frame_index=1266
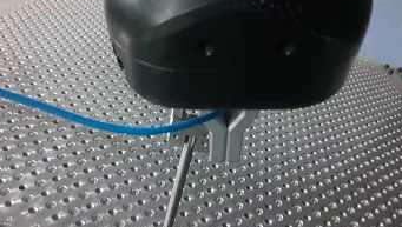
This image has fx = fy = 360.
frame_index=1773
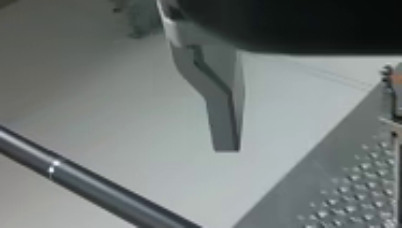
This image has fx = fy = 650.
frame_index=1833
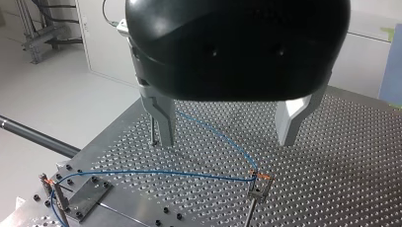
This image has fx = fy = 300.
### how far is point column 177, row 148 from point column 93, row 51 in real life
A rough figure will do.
159 cm

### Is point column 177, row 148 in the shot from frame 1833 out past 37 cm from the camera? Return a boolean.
True

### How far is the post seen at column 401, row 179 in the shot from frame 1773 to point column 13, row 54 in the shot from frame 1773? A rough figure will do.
213 cm

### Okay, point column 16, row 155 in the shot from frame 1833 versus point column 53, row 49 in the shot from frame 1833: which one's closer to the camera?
Point column 16, row 155 in the shot from frame 1833

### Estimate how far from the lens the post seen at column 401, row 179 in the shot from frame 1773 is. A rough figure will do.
55 cm

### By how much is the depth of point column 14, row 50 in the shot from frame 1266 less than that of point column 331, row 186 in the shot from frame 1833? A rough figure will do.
18 cm

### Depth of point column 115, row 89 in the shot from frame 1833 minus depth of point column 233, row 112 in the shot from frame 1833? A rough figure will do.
122 cm

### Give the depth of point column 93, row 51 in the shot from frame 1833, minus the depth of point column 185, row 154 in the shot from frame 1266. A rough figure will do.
184 cm

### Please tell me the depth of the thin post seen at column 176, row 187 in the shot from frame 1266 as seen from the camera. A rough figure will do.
26 cm

